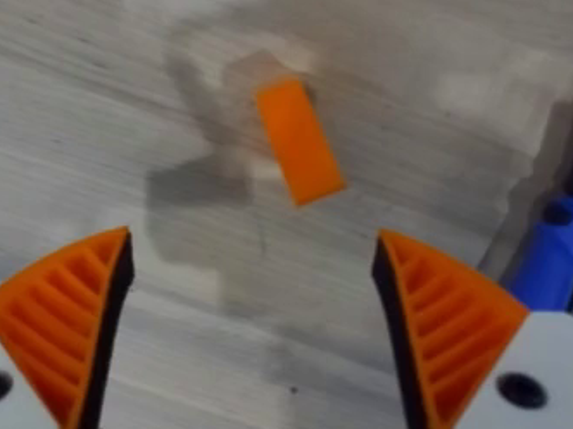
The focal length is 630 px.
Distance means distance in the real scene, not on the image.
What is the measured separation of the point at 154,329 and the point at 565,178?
21.9 centimetres

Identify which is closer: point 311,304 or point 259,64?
point 259,64

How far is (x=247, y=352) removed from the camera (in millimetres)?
343

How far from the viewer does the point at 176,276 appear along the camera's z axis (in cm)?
32.7

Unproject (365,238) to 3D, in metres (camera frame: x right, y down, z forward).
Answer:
(0.040, 0.012, 0.328)

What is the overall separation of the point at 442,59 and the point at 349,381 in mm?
177

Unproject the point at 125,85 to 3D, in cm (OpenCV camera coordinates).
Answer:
(-7.7, -6.2, 29.7)

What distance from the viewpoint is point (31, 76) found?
29.3 centimetres

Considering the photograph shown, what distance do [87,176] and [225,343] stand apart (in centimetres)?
11.6

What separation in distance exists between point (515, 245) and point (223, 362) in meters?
0.165

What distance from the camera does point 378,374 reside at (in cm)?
35.2

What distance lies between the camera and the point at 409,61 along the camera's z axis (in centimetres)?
30.4

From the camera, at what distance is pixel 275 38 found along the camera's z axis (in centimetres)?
29.6

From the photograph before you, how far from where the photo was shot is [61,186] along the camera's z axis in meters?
0.309

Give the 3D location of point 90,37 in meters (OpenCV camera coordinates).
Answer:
(-0.092, -0.083, 0.290)

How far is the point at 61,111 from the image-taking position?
298 mm

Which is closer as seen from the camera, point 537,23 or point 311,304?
point 537,23

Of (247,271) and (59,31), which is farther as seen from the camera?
(247,271)

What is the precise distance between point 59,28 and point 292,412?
0.777ft

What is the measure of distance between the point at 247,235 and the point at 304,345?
71mm

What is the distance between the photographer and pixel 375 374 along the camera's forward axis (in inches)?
13.87
